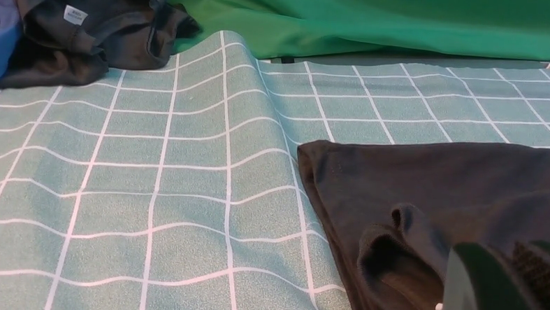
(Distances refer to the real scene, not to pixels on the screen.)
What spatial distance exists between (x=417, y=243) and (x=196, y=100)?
0.27 m

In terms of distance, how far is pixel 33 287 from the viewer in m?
0.34

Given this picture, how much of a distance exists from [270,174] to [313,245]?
0.07 meters

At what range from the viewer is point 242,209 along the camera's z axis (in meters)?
0.41

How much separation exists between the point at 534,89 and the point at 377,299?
37.7 cm

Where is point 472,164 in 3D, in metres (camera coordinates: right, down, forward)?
(0.144, 0.007, 0.466)

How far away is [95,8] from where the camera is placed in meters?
0.57

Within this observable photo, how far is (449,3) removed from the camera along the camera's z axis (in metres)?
0.67

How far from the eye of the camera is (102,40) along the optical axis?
1.852ft

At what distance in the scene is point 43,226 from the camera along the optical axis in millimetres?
378

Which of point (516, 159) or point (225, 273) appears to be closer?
point (225, 273)

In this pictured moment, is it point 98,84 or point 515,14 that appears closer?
point 98,84

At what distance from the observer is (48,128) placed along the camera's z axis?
0.47 meters

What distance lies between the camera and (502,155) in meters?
0.48

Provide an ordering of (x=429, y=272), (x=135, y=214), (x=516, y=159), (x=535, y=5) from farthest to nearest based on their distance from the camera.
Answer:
(x=535, y=5) → (x=516, y=159) → (x=135, y=214) → (x=429, y=272)

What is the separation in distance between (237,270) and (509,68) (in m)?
0.42

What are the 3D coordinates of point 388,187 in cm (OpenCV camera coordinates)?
(7.7, 2.2, 43.6)

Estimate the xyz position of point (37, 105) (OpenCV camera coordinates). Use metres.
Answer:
(-0.192, -0.040, 0.507)

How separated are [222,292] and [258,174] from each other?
0.379ft

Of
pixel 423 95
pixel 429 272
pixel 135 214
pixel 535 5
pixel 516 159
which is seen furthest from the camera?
pixel 535 5

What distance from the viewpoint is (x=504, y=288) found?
9.9 cm

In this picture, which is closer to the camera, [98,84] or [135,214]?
[135,214]

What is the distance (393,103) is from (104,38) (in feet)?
0.88
